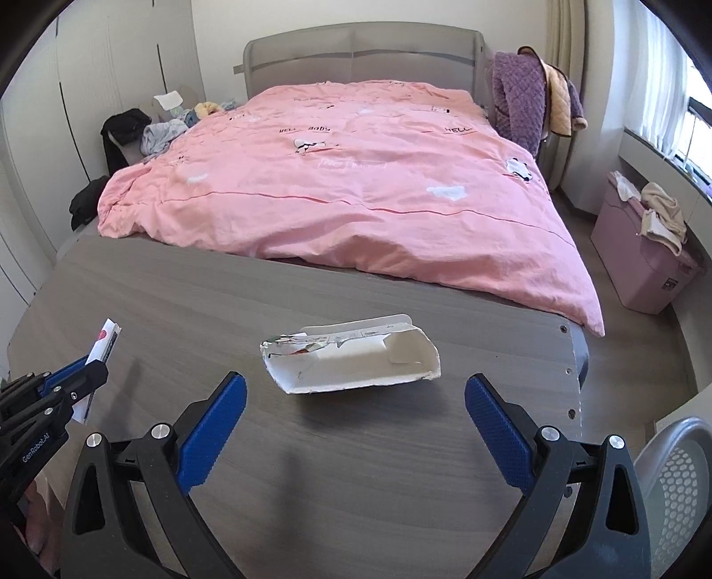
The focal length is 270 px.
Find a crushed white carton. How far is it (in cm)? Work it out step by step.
Pixel: (352, 361)
Edge pixels: (265, 367), (433, 344)
Apparent size = √((433 − 265)² + (367 − 344)²) = 170 px
Physical size ≈ 8.3 cm
Depth = focal length × physical size / apparent size = 270 × 8.3 / 170 = 13.2 cm
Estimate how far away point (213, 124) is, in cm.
119.0
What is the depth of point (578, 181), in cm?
125.9
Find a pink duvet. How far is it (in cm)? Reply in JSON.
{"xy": [356, 187], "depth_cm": 49.2}
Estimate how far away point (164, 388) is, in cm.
15.4
